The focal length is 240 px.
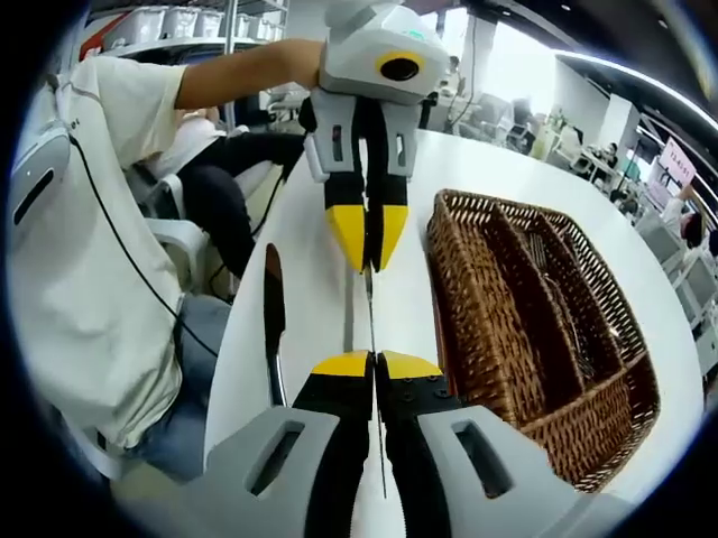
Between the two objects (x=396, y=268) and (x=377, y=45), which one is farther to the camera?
(x=396, y=268)

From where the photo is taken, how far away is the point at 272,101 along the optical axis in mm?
2443

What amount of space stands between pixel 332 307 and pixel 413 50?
0.199 metres

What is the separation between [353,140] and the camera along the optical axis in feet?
0.497

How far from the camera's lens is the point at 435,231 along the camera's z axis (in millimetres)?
251

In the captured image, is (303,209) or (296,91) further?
(296,91)

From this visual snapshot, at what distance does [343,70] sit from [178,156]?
91.3cm

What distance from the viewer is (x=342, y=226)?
0.487ft

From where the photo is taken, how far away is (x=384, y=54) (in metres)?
0.102

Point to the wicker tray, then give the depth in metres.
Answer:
[527,325], 0.188 metres

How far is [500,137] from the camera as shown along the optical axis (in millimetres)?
2787

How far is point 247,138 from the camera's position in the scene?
0.853m

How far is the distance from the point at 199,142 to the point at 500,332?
107.4 centimetres

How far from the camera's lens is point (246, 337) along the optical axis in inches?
6.46

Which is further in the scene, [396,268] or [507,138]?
[507,138]

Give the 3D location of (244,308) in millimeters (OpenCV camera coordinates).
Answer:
(-110, 51, 183)

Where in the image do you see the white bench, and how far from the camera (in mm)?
(314, 280), 215 mm

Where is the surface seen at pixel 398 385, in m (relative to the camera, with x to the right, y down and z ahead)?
(0.010, 0.050, 0.078)

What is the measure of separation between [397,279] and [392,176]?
10.4 cm

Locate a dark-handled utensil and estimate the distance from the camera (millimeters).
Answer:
(273, 319), 180 millimeters
